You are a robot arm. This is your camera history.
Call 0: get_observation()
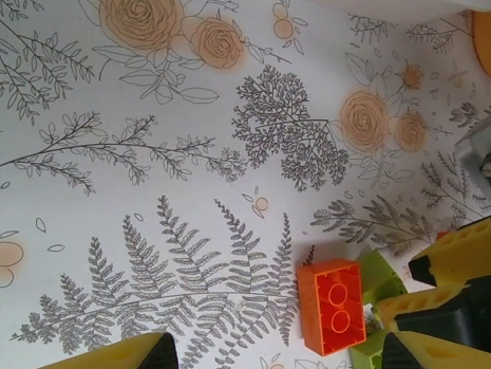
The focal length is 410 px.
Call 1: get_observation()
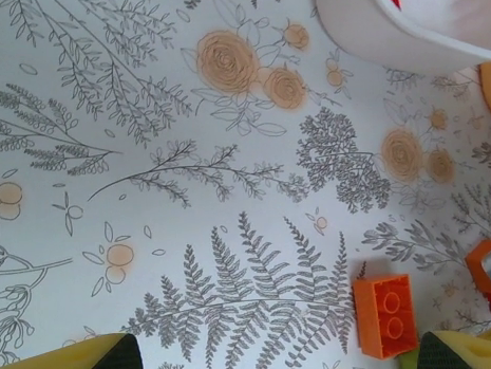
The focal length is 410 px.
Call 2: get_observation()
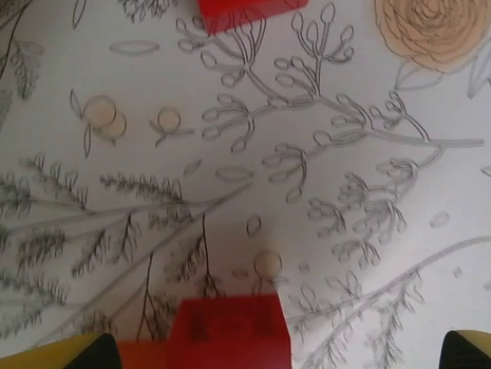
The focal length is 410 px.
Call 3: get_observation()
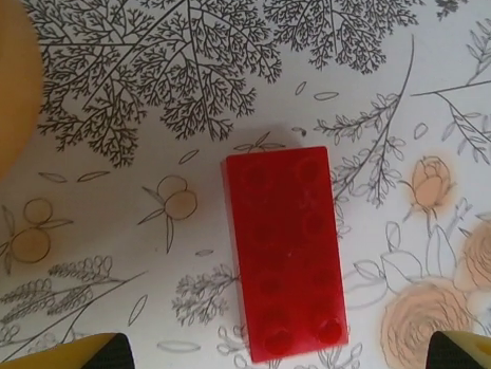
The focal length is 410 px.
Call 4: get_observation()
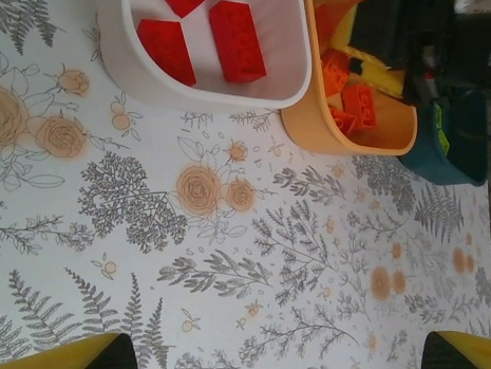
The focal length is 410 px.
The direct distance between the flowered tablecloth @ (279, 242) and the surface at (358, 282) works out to 12.5 cm.
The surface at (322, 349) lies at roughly 39.0 cm from the camera.
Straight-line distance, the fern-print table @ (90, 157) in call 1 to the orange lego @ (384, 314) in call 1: 19.6 cm.
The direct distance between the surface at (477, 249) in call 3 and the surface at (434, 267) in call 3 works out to 2.0 cm.
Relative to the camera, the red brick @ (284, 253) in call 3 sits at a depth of 12.3 cm.
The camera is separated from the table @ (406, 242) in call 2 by 13.3 cm.
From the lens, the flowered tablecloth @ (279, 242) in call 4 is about 37.6 cm away.
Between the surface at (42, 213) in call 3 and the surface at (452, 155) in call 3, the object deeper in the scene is the surface at (452, 155) in call 3.
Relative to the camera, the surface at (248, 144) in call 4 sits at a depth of 37.3 cm.
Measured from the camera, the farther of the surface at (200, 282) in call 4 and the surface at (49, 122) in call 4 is the surface at (200, 282) in call 4.
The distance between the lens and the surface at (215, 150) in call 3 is 14.0 cm.
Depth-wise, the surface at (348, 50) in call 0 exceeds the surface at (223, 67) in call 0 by 3.4 cm.
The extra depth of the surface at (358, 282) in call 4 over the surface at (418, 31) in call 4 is 13.6 cm.
